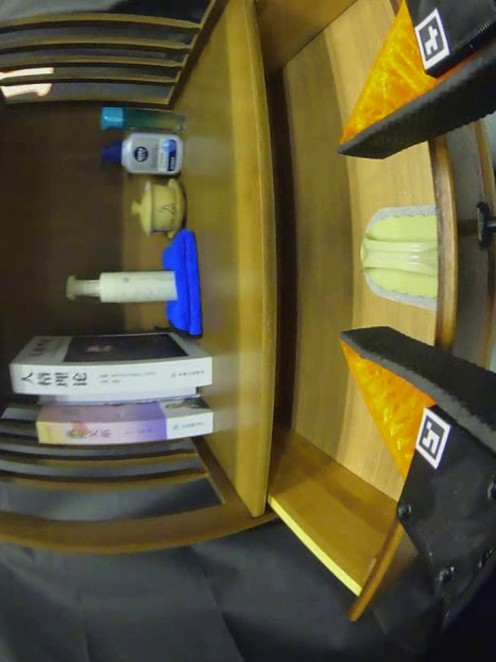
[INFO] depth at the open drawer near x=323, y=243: 14.0 inches
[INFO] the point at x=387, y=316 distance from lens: 11.3 inches
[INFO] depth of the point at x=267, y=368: 11.0 inches
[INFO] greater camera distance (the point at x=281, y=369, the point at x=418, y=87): the point at x=281, y=369
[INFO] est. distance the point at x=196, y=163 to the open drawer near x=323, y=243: 8.1 inches
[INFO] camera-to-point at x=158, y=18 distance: 10.1 inches
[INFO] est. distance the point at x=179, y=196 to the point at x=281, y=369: 11.2 inches
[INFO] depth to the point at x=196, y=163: 15.4 inches
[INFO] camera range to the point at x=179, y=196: 17.2 inches
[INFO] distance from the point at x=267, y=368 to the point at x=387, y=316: 5.0 inches
